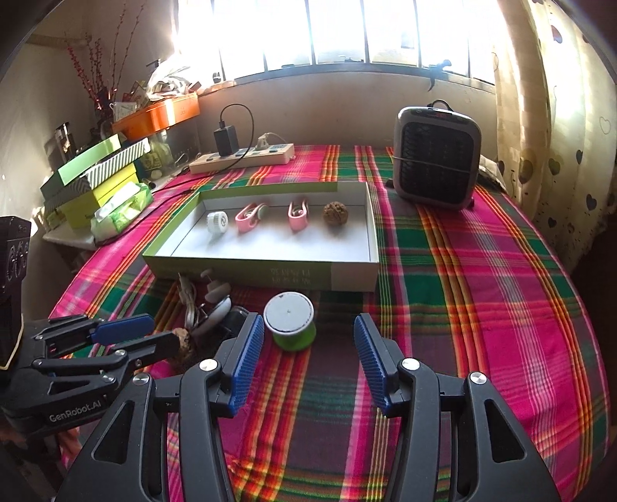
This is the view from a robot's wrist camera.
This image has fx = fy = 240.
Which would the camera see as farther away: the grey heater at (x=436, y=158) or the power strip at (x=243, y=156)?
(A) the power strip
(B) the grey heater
A

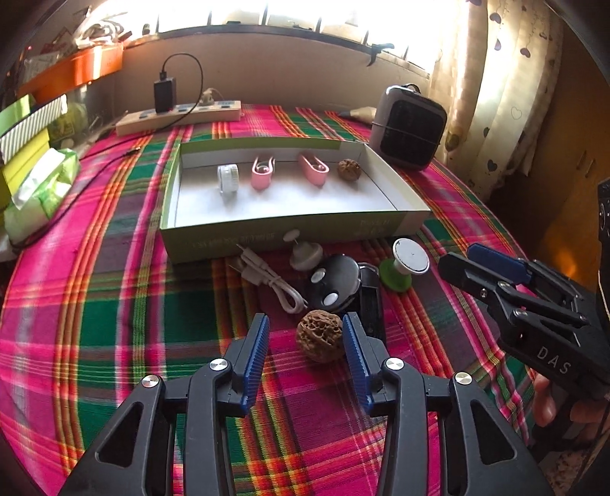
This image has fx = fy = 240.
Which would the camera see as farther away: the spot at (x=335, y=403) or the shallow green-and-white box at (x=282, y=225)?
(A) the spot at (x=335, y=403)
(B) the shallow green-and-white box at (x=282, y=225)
B

